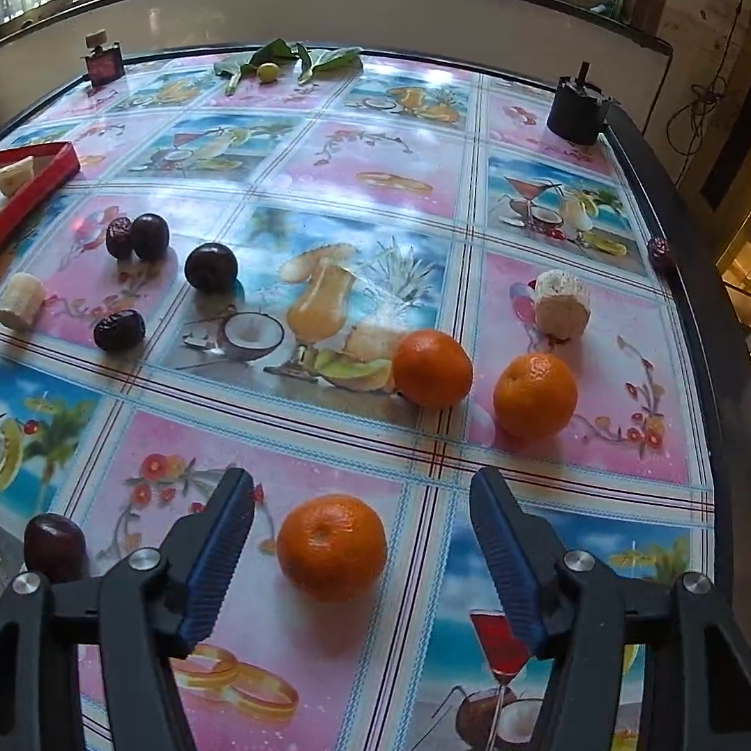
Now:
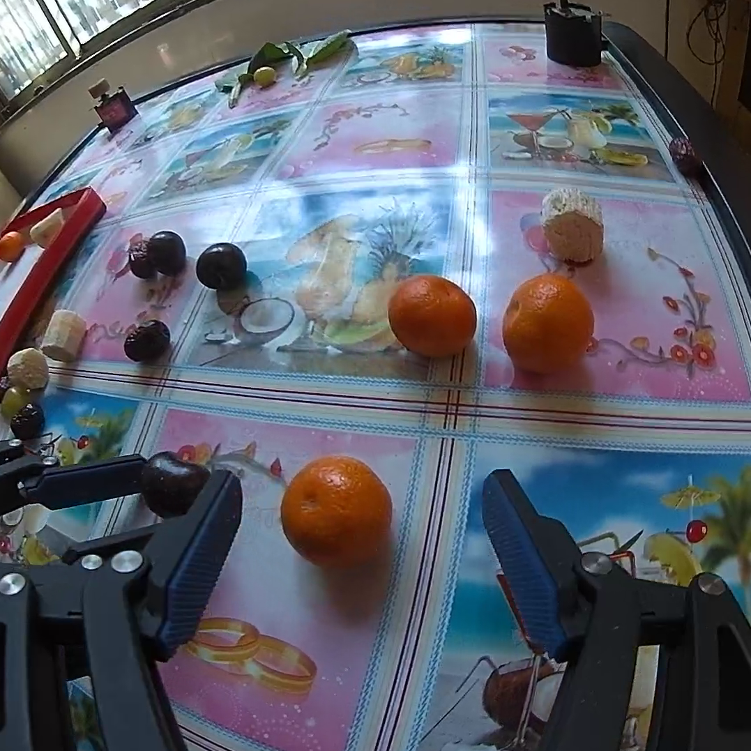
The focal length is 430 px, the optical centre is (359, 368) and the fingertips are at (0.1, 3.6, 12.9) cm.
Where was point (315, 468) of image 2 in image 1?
[317, 498]
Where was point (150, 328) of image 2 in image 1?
[128, 318]
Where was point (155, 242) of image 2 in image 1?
[141, 224]
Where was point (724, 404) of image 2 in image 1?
[666, 484]
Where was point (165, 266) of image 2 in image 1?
[145, 251]
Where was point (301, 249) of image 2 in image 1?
[295, 268]
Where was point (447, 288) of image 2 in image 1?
[453, 347]
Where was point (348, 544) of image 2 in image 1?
[340, 575]
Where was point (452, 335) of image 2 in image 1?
[451, 393]
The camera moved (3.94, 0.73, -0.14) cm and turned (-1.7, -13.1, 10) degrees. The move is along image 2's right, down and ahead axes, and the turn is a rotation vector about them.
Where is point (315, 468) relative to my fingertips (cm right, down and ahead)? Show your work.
Same point in image 1: (317, 498)
Lens distortion: small
Without the rotation = (317, 498) rotated by (1.7, 13.1, -10) degrees = (437, 482)
Disparity in x = 437 - 315 = 122 px
Pixels from centre = 437 - 359 = 78 px
Depth = (focal length × move right - pixels from centre × move ahead) / disparity = (430 × 3.94 - 78 × (-0.14)) / 122 = (1694.2 - (-10.92)) / 122 = 1705.12 / 122 = 14.0 cm
Right of the camera = (x - centre x) × depth / focal length = (315 - 359) × 14.0 / 430 = -1.4 cm
Down from the camera = (y - centre y) × depth / focal length = (468 - 368) × 14.0 / 430 = 3.3 cm
Offset = (right, down, depth) - fingertips = (-1.4, 3.3, 14.0) - (0.1, 3.6, 12.9) = (-1.5, -0.3, 1.1) cm
Is that point where the fingertips would close? maybe
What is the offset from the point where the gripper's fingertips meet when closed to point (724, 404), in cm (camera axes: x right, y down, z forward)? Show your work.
Same point in image 1: (666, 484)
Lens distortion: significant, but it mostly cancels in the depth
Without the rotation = (666, 484) rotated by (1.7, 13.1, -10) degrees = (864, 419)
Disparity in x = 864 - 724 = 140 px
Pixels from centre = 864 - 359 = 505 px
Depth = (focal length × move right - pixels from centre × move ahead) / disparity = (430 × 3.94 - 505 × (-0.14)) / 140 = (1694.2 - (-70.7)) / 140 = 1764.9 / 140 = 12.6 cm
Right of the camera ≈ 14.7 cm
Down from the camera ≈ 1.4 cm
Offset = (right, down, depth) - fingertips = (14.7, 1.4, 12.6) - (0.1, 3.6, 12.9) = (14.6, -2.2, -0.3) cm
Is that point where the fingertips would close? no
